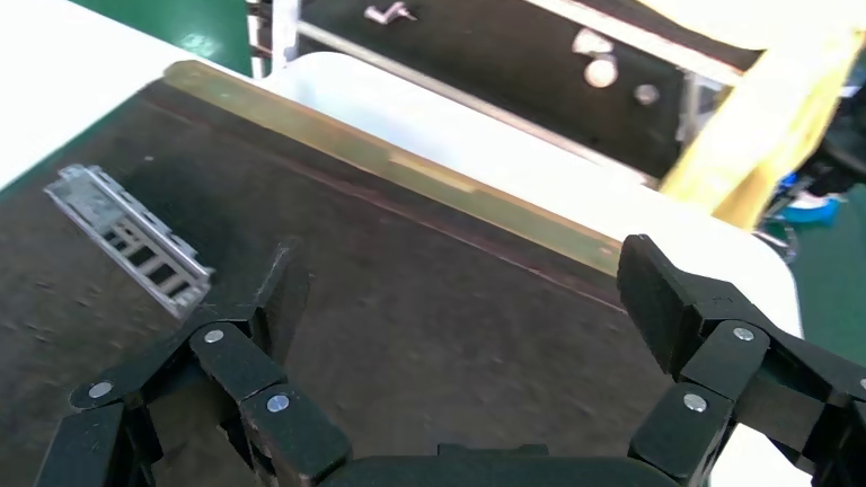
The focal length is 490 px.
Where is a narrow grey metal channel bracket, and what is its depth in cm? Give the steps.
Pixel: (152, 254)
Opposite edges: (110, 257), (151, 213)
Apparent size = √((151 - 110)² + (257 - 213)²) = 60 px
True size ≈ 4.0 cm
Distance from the camera = focal length × true size / apparent size = 490 × 4.0 / 60 = 32.7 cm
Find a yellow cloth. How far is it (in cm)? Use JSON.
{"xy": [772, 1], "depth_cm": 78.4}
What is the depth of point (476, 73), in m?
1.23
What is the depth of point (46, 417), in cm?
27.1
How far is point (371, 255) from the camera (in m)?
0.38
